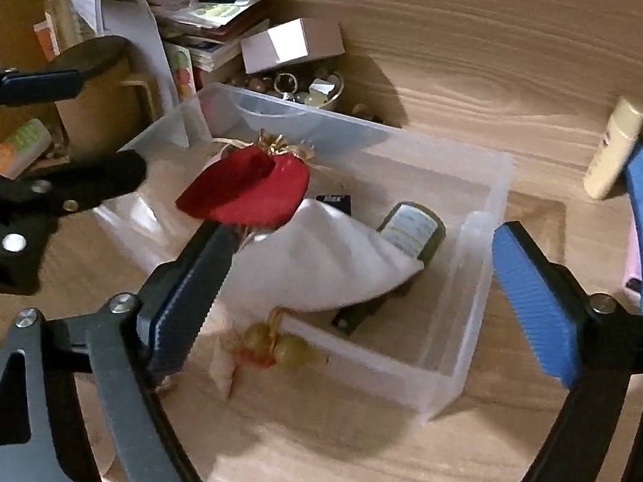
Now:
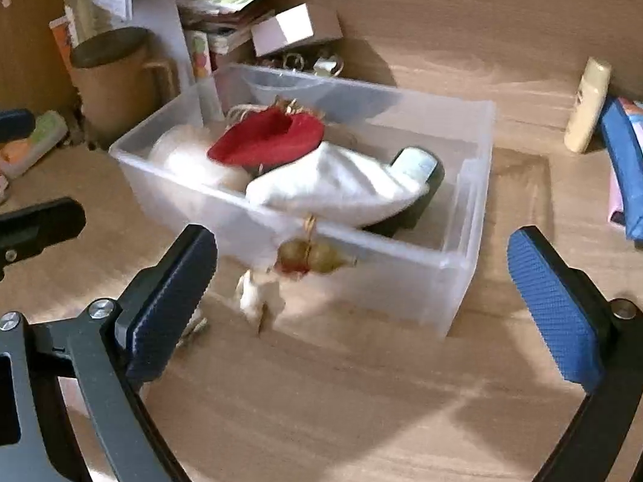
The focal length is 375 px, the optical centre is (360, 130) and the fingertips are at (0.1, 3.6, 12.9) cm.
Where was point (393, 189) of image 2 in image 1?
[380, 268]
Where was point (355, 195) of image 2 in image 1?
[334, 277]
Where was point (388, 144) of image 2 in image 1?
[386, 182]
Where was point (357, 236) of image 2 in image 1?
[329, 338]
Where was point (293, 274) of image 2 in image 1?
[258, 363]
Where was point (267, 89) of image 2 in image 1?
[254, 115]
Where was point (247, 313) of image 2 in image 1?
[216, 381]
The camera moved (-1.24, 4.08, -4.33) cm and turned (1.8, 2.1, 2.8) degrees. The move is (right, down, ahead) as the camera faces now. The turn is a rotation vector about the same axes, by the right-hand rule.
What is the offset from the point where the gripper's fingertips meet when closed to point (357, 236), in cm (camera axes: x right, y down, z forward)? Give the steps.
Match in image 1: (329, 338)
Lens distortion: too large to triangulate
Depth by eye ≈ 17.9 cm
Right of the camera = (x − centre x) × depth / focal length = (357 − 360) × 17.9 / 375 = -0.1 cm
Down from the camera = (y − centre y) × depth / focal length = (236 − 130) × 17.9 / 375 = 5.1 cm
Offset = (right, down, depth) − fingertips = (-0.1, 5.1, 17.9) − (0.1, 3.6, 12.9) = (-0.2, 1.5, 5.0) cm
Between the fingers? no
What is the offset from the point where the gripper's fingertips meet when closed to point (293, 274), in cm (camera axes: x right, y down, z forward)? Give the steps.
Match in image 1: (258, 363)
Lens distortion: too large to triangulate
Depth by eye ≈ 18.5 cm
Right of the camera ≈ -3.5 cm
Down from the camera ≈ 7.6 cm
Offset = (right, down, depth) − fingertips = (-3.5, 7.6, 18.5) − (0.1, 3.6, 12.9) = (-3.6, 4.0, 5.6) cm
Between the fingers? no
